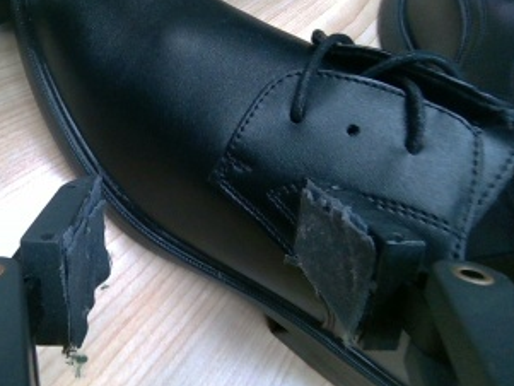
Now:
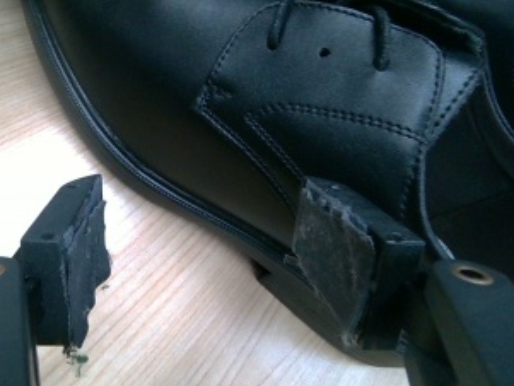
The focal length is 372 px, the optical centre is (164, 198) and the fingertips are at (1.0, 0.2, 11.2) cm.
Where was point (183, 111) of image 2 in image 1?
[199, 180]
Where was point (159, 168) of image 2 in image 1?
[170, 229]
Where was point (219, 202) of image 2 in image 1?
[235, 266]
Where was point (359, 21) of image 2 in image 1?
[390, 97]
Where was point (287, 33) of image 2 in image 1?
[312, 106]
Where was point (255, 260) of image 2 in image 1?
[268, 316]
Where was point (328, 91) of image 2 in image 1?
[357, 172]
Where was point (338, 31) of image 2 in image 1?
[367, 108]
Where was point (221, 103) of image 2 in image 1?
[240, 176]
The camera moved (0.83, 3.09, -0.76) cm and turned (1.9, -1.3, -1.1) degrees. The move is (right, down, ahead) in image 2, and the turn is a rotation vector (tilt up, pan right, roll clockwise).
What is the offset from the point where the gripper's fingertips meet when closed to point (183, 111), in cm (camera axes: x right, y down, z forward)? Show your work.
Match in image 1: (199, 180)
Lens distortion: small
Corrected for the turn = (199, 180) rotated by (-1.9, 1.3, 1.1) degrees = (208, 193)
Disparity in y = 193 - 111 = 82 px
Pixels from centre = 193 - 198 = -5 px
Depth = (focal length * move down - pixels from centre * move ahead) / disparity = (372 * 3.09 - (-5) * (-0.76)) / 82 = (1149.48 - 3.8) / 82 = 1145.68 / 82 = 14.0 cm
Right of the camera = (x - centre x) * depth / focal length = (183 - 164) * 14.0 / 372 = 0.7 cm
Down from the camera = (y - centre y) * depth / focal length = (111 - 198) * 14.0 / 372 = -3.3 cm
From the fingertips = (right, down, depth) - fingertips = (0.7, -3.3, 14.0) - (1.0, 0.2, 11.2) = (-0.3, -3.5, 2.8) cm
Would the fingertips close on that exact spot? no
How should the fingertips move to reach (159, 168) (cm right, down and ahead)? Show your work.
Match in image 1: (170, 229)
Lens distortion: small
Corrected for the turn = (170, 229) rotated by (-1.9, 1.3, 1.1) degrees = (178, 242)
Disparity in y = 242 - 168 = 74 px
Pixels from centre = 242 - 198 = 44 px
Depth = (focal length * move down - pixels from centre * move ahead) / disparity = (372 * 3.09 - 44 * (-0.76)) / 74 = (1149.48 - (-33.44)) / 74 = 1182.92 / 74 = 16.0 cm
Right of the camera = (x - centre x) * depth / focal length = (159 - 164) * 16.0 / 372 = -0.2 cm
Down from the camera = (y - centre y) * depth / focal length = (168 - 198) * 16.0 / 372 = -1.3 cm
From the fingertips = (right, down, depth) - fingertips = (-0.2, -1.3, 16.0) - (1.0, 0.2, 11.2) = (-1.2, -1.5, 4.8) cm
Would the fingertips close on that exact spot? no
